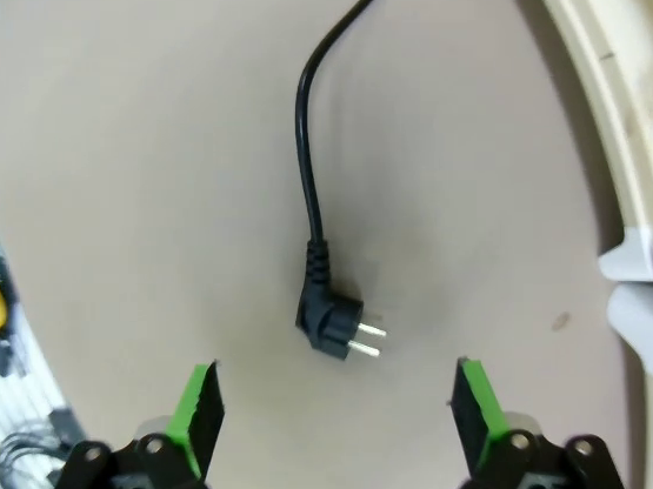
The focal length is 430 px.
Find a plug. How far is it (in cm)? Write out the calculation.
Location: (330, 315)
Endpoints: (299, 327), (346, 296)
Span in pixels = √((346 - 299)² + (327 - 296)²) = 56 px
True span ≈ 3.2 cm
Distance from the camera = focal length × true span / span in pixels = 430 × 3.2 / 56 = 24.6 cm
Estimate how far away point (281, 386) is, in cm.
26.7
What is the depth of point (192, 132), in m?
0.244
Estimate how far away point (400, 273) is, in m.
0.256
